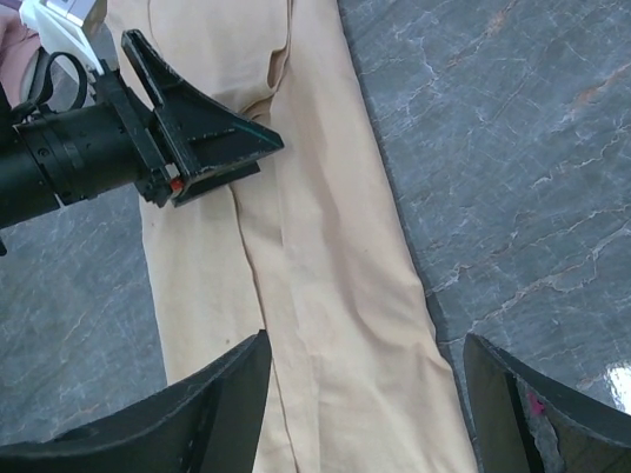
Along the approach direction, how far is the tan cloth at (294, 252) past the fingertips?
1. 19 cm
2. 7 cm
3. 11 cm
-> 1.
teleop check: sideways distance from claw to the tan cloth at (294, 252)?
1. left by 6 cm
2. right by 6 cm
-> 1.
